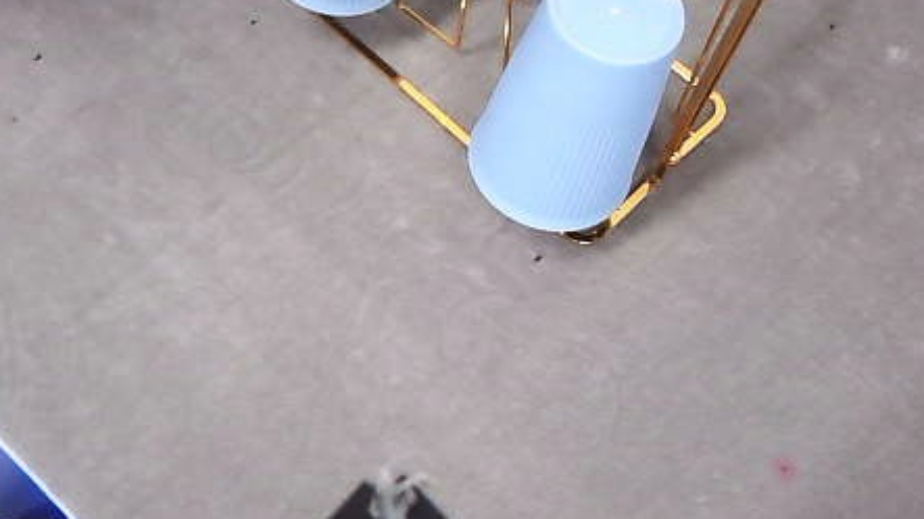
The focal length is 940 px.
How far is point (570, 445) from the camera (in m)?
0.459
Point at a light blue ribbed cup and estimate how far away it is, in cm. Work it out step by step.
Location: (562, 128)
Opposite edges: (507, 66), (654, 118)
Size in the image = sqrt((654 - 507)**2 + (118 - 66)**2) = 156 px
Actual size ~ 6.7 cm
Distance = focal length * actual size / size in the image = 940 * 6.7 / 156 = 40.4 cm
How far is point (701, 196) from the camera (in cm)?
51.2
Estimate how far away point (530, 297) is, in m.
0.487
